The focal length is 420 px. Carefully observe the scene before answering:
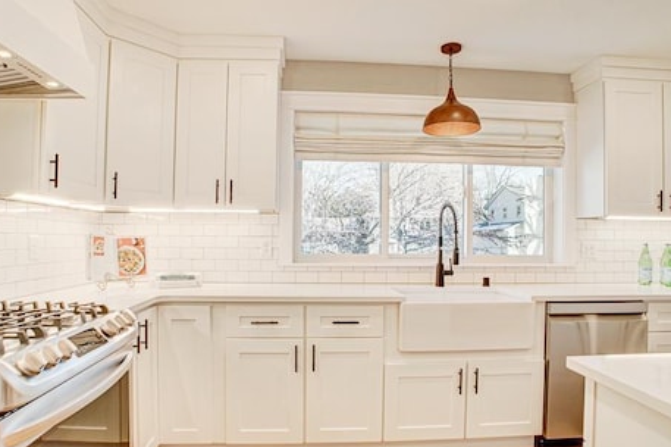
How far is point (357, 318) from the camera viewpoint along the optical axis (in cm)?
227

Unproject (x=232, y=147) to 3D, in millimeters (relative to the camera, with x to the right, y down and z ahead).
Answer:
(-606, -443, 2495)

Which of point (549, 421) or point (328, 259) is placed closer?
point (549, 421)

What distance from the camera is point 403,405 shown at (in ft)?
7.48

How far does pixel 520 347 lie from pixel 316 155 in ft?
5.56

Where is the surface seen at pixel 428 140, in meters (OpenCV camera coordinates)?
(0.63, -0.56, 2.90)

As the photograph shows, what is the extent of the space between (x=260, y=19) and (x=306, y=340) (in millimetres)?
1753

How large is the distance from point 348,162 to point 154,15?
1.42m

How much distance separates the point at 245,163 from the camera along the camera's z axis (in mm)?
2494

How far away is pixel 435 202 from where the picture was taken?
9.95 ft

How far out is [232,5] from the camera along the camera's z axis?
2.20 m

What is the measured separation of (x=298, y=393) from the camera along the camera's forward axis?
2226 mm

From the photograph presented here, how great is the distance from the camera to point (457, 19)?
2335mm

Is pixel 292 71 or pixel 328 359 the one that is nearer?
pixel 328 359

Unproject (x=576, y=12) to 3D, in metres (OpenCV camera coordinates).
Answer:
(1.26, -1.10, 2.25)

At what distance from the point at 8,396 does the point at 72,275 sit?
5.36 ft

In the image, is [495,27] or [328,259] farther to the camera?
[328,259]

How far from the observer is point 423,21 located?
2.35 metres

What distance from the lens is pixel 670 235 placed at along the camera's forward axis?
308 centimetres

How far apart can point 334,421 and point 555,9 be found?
2446mm

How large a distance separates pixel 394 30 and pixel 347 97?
554 millimetres
